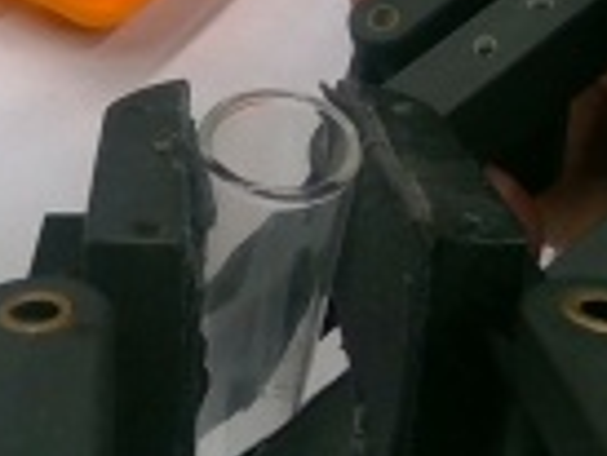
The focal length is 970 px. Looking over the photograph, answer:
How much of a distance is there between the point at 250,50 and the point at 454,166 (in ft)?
0.832

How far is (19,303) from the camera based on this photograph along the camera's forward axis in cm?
7.2

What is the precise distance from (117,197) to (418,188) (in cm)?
2.6

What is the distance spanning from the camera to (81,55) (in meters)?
0.314

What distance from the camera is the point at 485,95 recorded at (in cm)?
13.9

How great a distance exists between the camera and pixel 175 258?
7.8 cm

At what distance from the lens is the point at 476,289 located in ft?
0.265

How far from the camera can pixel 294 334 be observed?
0.334 feet

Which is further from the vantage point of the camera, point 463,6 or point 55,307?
point 463,6

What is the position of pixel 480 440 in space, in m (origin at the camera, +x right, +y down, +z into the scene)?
(0.015, 0.018, 0.086)

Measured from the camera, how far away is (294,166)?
0.344 ft

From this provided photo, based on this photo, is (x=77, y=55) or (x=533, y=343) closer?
(x=533, y=343)

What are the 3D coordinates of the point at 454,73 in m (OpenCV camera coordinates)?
(0.021, -0.022, 0.139)

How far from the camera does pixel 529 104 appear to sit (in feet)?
0.484

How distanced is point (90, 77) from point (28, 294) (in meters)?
0.245

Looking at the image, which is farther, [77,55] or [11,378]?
[77,55]

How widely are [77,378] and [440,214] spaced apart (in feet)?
0.113
